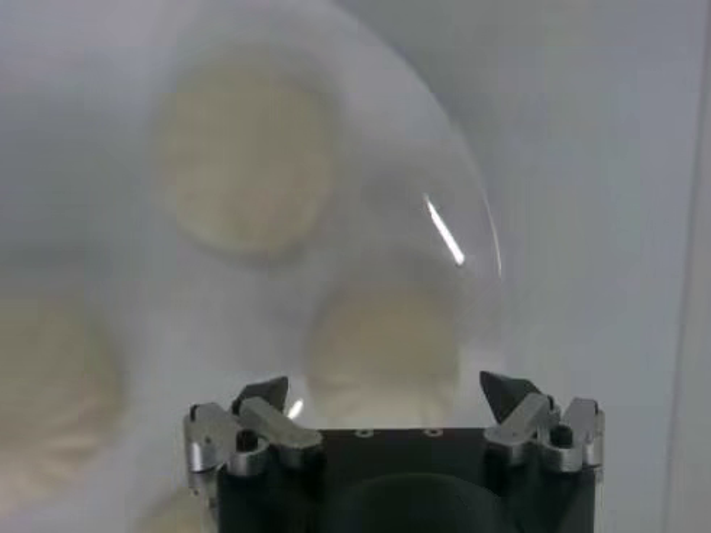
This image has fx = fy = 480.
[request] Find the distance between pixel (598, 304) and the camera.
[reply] 31.1 centimetres
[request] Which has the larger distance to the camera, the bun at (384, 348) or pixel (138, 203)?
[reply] the bun at (384, 348)
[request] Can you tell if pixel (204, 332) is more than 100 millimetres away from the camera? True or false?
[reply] true
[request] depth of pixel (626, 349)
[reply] 32.4 centimetres
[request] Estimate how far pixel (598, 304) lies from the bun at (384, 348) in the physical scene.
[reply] 16.0 centimetres
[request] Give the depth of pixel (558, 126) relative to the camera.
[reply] 28.9 centimetres
